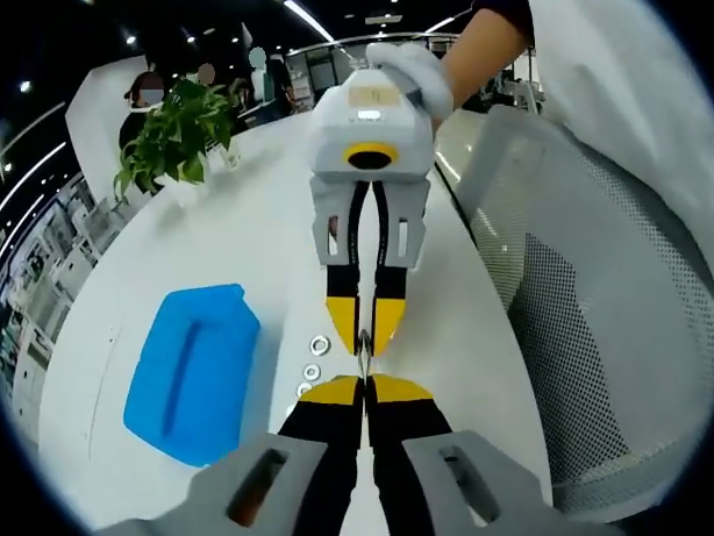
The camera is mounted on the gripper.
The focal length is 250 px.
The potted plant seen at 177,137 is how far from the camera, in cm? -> ~36.6 centimeters
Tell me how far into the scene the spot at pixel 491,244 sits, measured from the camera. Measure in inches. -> ~10.9 inches
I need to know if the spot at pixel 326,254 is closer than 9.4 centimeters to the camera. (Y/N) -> N
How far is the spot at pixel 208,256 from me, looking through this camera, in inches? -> ~14.1 inches
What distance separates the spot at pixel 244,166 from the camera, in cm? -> ~69.6 centimeters
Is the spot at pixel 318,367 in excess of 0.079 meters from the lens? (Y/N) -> Y
